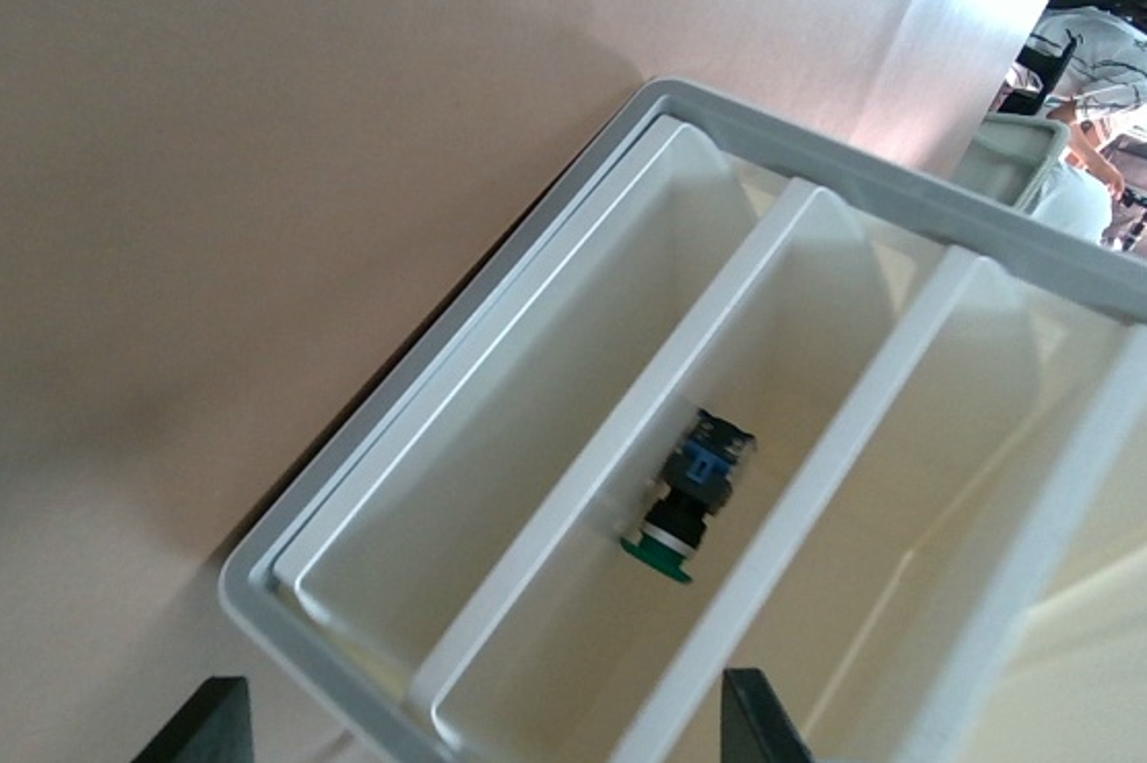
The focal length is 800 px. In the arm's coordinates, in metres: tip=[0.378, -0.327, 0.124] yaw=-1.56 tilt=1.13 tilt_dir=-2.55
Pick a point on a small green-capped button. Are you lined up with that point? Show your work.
Small green-capped button: at (690, 495)
Going straight down, the gripper lands at: (139, 381)
Error right in the picture ≈ 0.145 m
Error up in the picture ≈ -0.151 m
Picture right, in the arm's axes = (cos(yaw), sin(yaw)) = (cos(-1.56), sin(-1.56)) = (0.011, -1.000)
Picture up, in the arm's axes = (-sin(yaw), cos(yaw)) = (1.000, 0.011)
Move = error right * picture right + error up * picture up = 0.145 * (0.011, -1.000) + (-0.151) * (1.000, 0.011) = (-0.149, -0.147) m
Goal = tip + move = (0.378, -0.327) + (-0.149, -0.147) = (0.229, -0.474) m
Distance to move = sqrt((-0.149)^2 + (-0.147)^2) = 0.209 m
Lined up (within 0.02 m)? 0.209 >= 0.02, so no
